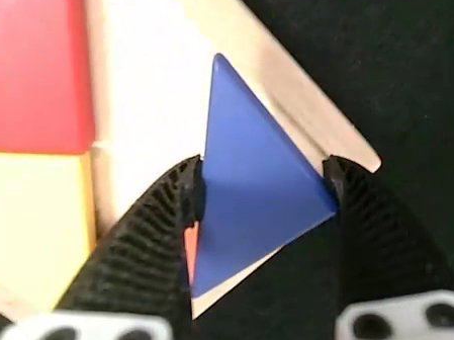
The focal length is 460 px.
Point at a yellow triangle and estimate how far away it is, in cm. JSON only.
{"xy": [24, 218], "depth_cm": 14.0}
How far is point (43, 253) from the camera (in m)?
0.144
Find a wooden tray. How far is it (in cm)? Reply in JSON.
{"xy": [292, 100], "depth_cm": 13.8}
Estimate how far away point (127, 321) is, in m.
0.076
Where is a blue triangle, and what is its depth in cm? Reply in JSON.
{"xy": [248, 147], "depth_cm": 12.3}
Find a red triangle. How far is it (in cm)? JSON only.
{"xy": [24, 24], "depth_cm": 12.3}
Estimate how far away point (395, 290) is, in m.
0.083
